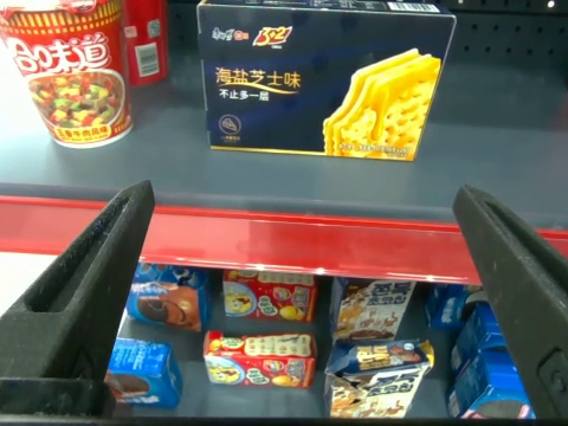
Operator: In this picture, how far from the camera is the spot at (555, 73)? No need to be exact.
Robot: about 43 centimetres
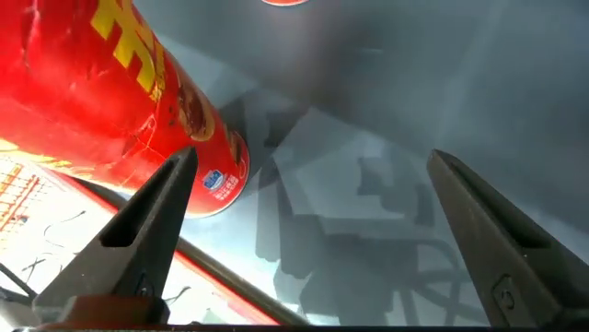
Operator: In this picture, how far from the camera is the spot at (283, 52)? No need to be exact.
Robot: about 24 centimetres
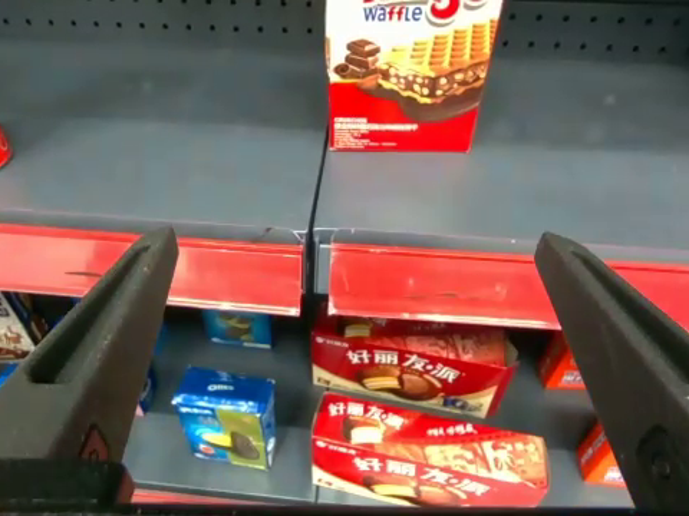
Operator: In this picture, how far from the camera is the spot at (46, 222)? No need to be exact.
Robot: about 25 centimetres
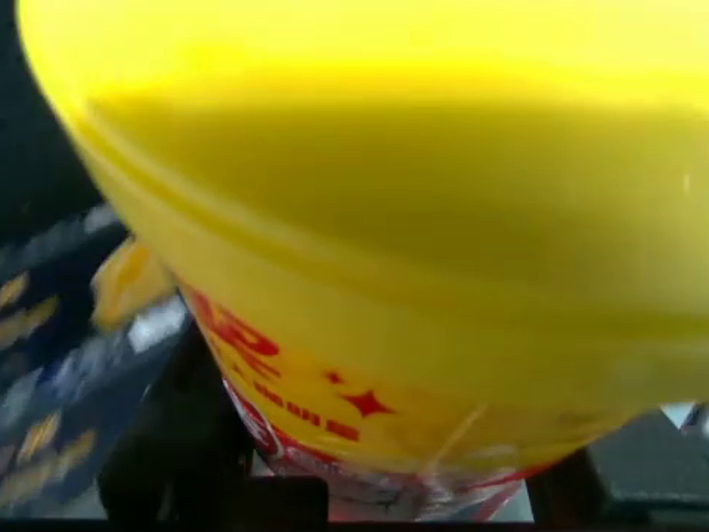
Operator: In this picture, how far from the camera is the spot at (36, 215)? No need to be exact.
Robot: about 39 centimetres
